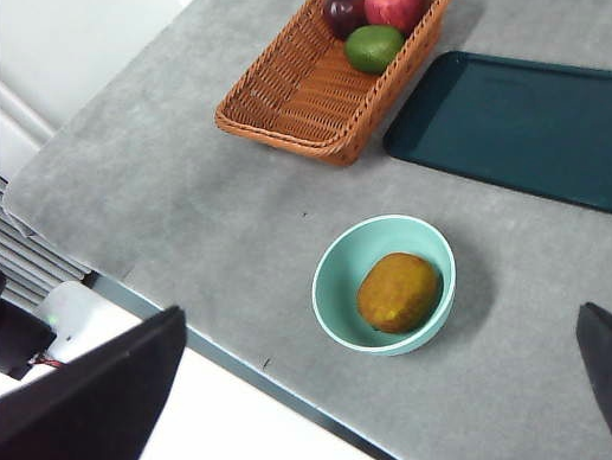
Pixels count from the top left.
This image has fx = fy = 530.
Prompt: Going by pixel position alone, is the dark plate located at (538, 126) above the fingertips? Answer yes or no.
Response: Yes.

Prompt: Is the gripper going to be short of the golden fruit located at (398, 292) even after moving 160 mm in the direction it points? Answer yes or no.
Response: Yes

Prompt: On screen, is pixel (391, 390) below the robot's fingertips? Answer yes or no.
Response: Yes.

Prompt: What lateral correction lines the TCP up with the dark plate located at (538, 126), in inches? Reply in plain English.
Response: The sideways correction needed to align the end effector with the dark plate located at (538, 126) is 6 in right.

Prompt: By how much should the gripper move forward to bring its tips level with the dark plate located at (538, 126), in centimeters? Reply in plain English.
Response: Counting only the direction the gripper points, the dark plate located at (538, 126) is ahead of the jaw tips by 42 cm.

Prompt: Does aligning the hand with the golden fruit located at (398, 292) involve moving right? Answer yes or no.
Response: Yes

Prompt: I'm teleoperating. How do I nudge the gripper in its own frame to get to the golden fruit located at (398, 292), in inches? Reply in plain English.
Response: In the gripper's own frame, the offset from the fingertips to the golden fruit located at (398, 292) is 1 in right, 6 in down and 10 in forward.

